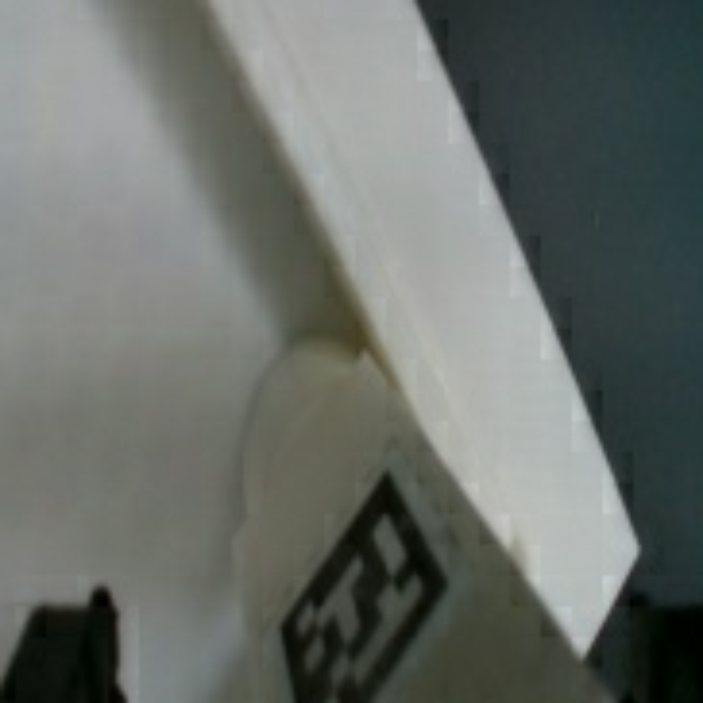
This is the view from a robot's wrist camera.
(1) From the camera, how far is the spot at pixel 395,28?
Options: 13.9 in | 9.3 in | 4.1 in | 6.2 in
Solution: 4.1 in
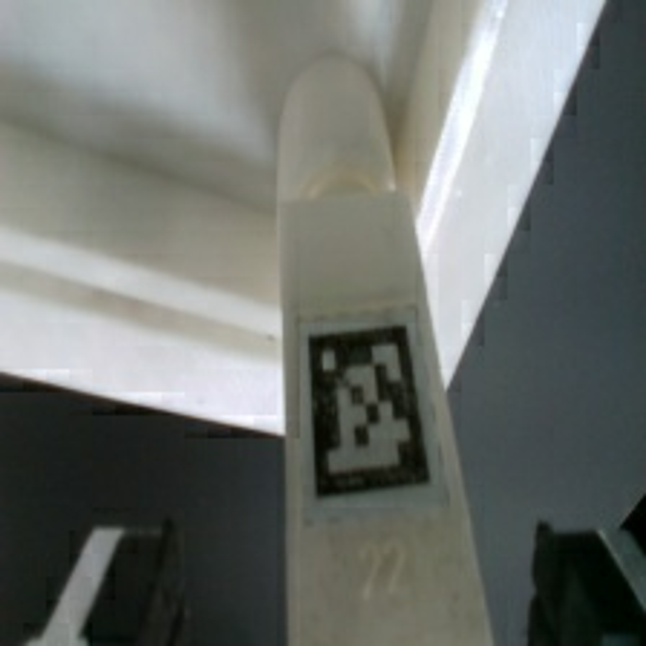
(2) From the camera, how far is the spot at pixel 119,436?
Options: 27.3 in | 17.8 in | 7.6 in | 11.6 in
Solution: 7.6 in
